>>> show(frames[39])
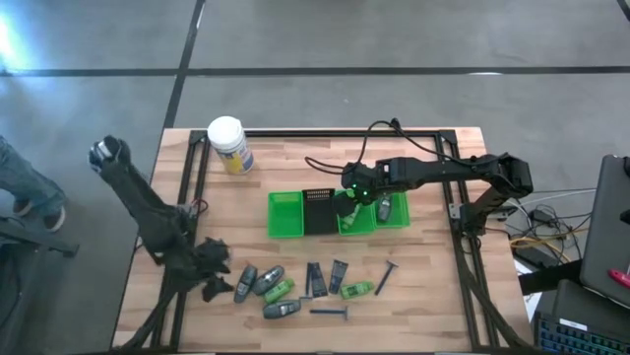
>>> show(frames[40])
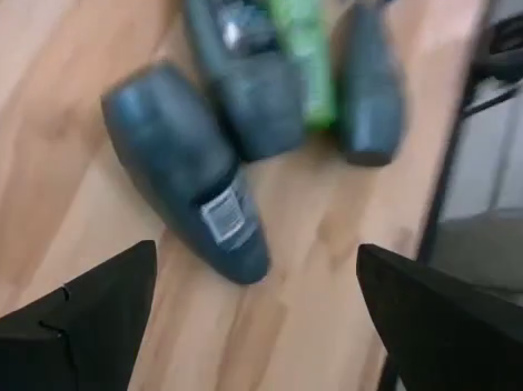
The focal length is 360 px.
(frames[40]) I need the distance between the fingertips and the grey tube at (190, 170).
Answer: It measures 5 cm.
